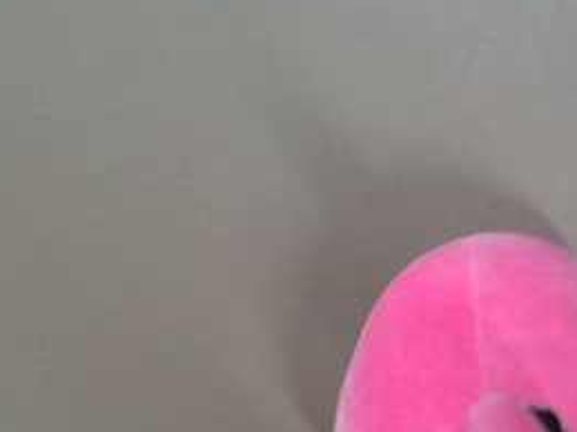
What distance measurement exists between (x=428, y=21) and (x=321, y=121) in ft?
0.224

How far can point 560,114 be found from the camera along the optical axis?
15.55 inches

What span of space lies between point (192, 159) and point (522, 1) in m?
0.174

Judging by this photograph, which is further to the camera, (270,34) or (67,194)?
(67,194)

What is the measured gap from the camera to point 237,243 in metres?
0.445

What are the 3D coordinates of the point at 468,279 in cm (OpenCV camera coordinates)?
(7.1, 2.5, 33.5)

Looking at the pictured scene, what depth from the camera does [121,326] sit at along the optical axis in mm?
467

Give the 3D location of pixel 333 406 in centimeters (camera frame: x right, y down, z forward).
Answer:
(2.3, 9.8, 44.1)

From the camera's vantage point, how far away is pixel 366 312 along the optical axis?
0.431 meters

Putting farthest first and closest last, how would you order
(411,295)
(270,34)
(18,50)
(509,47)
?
(18,50) → (270,34) → (509,47) → (411,295)

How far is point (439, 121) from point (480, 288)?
0.354ft

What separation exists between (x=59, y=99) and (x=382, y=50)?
0.162 meters

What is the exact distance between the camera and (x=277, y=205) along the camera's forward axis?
0.437m

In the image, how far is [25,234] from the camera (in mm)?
475

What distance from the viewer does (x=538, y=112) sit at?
0.398m

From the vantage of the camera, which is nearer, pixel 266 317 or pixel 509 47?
pixel 509 47

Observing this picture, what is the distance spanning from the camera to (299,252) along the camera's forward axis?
1.432ft

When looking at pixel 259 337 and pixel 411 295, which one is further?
pixel 259 337

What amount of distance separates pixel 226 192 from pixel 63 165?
0.275 ft

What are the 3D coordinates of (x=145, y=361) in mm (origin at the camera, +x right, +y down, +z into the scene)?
(-73, 77, 466)

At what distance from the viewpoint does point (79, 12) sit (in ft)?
1.485

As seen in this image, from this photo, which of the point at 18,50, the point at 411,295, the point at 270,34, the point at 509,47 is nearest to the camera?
the point at 411,295

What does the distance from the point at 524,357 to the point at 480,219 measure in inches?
4.61
